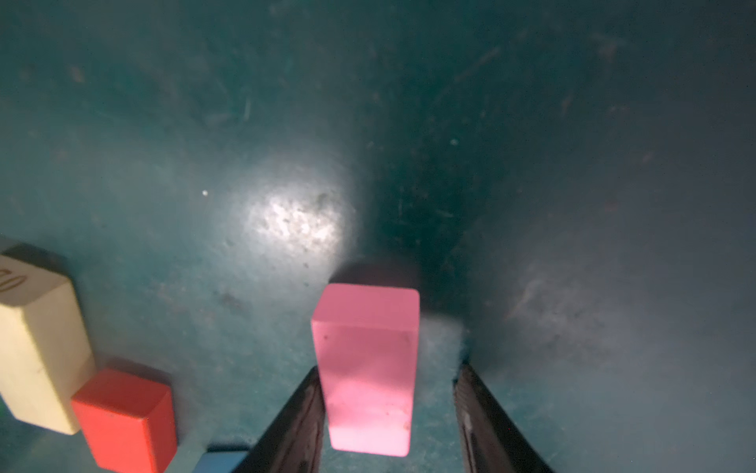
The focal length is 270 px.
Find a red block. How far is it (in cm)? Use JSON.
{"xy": [122, 405], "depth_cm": 10.8}
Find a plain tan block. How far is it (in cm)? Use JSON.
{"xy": [67, 362], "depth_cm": 10.2}
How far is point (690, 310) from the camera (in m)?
0.077
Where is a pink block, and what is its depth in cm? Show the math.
Position in the image: (366, 319)
Edge pixels: (318, 366), (415, 373)
Apparent size = sqrt((415 - 318)**2 + (373 - 366)**2) = 97 px
Actual size ~ 2.8 cm
Distance from the camera = focal length * actual size / apparent size = 270 * 2.8 / 97 = 7.8 cm
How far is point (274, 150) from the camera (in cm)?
6.9
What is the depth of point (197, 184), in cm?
7.6
